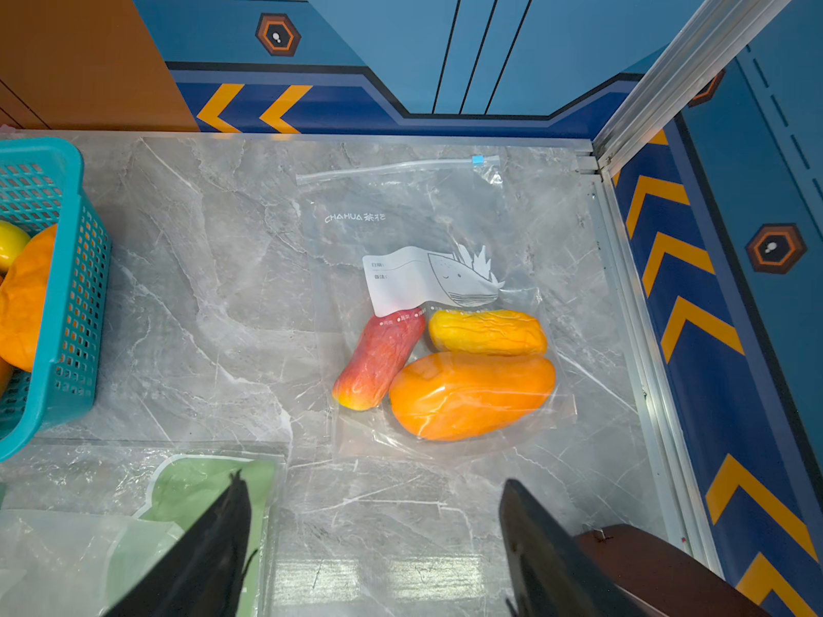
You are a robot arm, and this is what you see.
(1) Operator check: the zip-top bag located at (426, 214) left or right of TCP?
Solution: It's right for the zip-top bag located at (426, 214).
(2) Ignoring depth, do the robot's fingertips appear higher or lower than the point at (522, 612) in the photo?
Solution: In the photo, the robot's fingertips appear higher than the point at (522, 612).
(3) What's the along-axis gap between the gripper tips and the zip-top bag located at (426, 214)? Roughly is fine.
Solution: 38 cm more.
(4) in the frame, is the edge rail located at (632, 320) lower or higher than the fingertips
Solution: In the frame, the edge rail located at (632, 320) appears higher than the fingertips.
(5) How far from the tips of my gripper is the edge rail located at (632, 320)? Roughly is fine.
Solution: About 45 cm.
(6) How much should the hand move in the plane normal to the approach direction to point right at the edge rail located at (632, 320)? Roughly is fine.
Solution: The gripper should go 31 cm right and 12 cm down.
